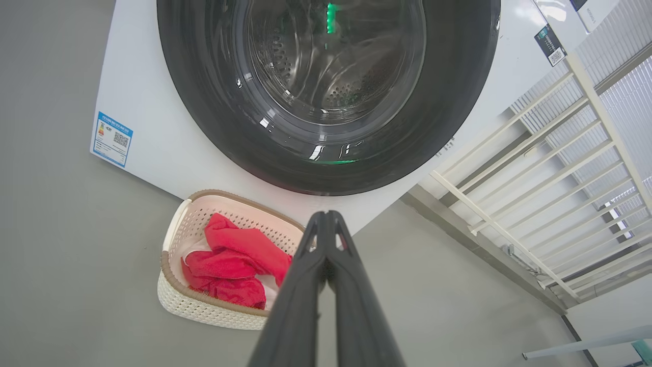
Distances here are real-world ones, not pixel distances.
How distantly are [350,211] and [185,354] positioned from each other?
1.289ft

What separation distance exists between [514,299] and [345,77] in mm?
1883

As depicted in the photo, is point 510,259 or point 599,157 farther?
point 510,259

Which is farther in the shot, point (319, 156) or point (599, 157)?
point (599, 157)

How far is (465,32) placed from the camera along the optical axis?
1.083 feet

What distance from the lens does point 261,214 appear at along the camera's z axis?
54.3 centimetres

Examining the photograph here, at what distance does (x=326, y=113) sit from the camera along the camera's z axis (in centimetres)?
46.6

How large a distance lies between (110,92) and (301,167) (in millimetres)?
361

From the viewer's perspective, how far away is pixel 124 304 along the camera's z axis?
0.388 m

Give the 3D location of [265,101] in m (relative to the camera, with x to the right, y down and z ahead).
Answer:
(-0.111, -0.139, 0.451)

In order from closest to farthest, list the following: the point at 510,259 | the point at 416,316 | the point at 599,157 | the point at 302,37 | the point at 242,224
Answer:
1. the point at 302,37
2. the point at 242,224
3. the point at 416,316
4. the point at 599,157
5. the point at 510,259

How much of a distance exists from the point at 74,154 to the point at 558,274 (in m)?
2.823

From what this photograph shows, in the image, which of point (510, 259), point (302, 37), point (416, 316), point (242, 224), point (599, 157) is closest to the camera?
point (302, 37)

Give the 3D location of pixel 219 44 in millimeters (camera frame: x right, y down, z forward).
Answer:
(-159, -201, 366)

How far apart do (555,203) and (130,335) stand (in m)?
2.082

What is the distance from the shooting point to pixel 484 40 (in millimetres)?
329

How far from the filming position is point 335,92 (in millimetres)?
445

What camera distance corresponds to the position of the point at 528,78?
0.396m

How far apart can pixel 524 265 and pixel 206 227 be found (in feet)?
7.652

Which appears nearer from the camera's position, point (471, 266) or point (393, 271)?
point (393, 271)

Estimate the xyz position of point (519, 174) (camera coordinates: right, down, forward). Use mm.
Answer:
(1149, -19, 1440)

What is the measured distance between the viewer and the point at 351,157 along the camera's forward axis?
459 mm

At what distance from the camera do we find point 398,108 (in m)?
0.417
